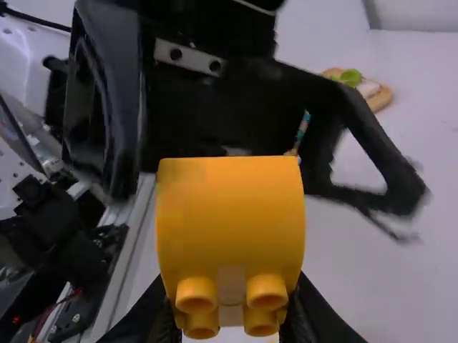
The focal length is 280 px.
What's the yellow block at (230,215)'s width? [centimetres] About 3.4 centimetres, judging by the image.
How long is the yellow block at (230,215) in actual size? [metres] Estimated 0.048 metres.
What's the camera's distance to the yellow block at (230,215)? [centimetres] It's about 6.3 centimetres away.
